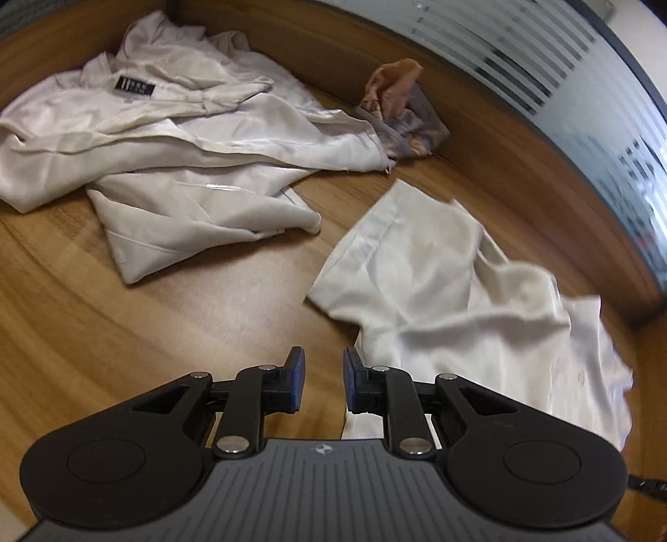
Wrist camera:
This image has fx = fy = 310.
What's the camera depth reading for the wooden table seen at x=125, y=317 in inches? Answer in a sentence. The z-distance from the camera to the wooden table seen at x=125, y=317 is 7.3 inches.
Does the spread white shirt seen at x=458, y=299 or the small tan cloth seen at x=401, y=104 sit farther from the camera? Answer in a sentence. Given the spread white shirt seen at x=458, y=299 and the small tan cloth seen at x=401, y=104, the farther one from the lens is the small tan cloth.
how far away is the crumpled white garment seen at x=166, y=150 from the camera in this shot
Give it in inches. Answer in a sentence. From the lens, the crumpled white garment seen at x=166, y=150 is about 9.1 inches away.
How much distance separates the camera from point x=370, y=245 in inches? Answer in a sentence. Measured from the camera, point x=370, y=245 is 10.5 inches away.
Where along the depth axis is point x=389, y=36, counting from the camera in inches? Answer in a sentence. The photo places point x=389, y=36 at a depth of 12.6 inches.
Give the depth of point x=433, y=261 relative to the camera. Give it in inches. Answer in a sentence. Measured from the camera, point x=433, y=261 is 11.4 inches away.
